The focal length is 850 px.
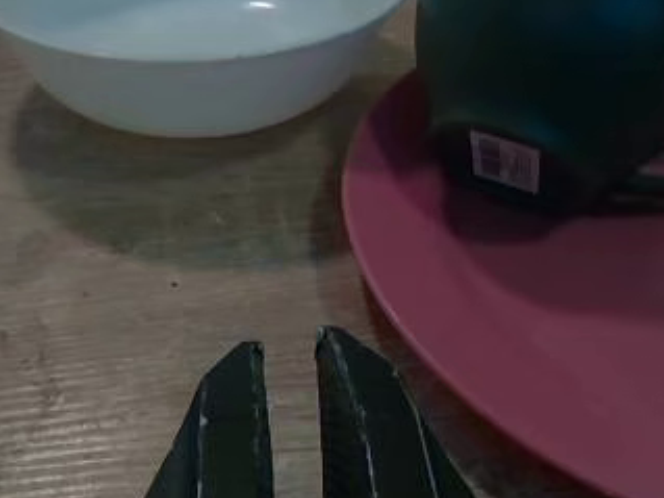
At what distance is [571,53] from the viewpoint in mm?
208

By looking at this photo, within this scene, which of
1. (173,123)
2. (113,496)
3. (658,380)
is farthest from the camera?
(173,123)

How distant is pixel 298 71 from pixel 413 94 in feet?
0.163

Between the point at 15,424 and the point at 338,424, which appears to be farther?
the point at 15,424

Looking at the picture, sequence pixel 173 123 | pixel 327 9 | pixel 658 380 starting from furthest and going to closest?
1. pixel 327 9
2. pixel 173 123
3. pixel 658 380

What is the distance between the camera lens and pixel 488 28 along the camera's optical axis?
0.714ft

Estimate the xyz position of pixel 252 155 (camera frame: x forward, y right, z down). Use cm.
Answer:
(27.2, -2.6, -2.9)

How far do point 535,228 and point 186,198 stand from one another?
0.100 metres

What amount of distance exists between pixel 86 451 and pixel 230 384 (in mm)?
104

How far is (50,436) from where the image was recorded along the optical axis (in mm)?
186

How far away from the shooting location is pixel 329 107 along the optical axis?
0.972 feet

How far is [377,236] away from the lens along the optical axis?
22.3 centimetres

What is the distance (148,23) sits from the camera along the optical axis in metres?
0.315

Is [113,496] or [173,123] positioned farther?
[173,123]

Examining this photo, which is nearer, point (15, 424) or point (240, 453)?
point (240, 453)

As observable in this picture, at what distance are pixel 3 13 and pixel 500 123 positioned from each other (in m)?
0.155

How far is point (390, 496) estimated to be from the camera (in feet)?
0.253

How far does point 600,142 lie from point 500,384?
6.8cm

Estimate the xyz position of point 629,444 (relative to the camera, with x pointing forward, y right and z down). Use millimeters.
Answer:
(182, 59, 40)

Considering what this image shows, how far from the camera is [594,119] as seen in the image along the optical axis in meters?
0.213

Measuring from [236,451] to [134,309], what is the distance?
0.142m

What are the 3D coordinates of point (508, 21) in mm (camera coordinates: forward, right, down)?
(213, 42, -54)

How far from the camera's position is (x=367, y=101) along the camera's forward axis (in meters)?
0.300
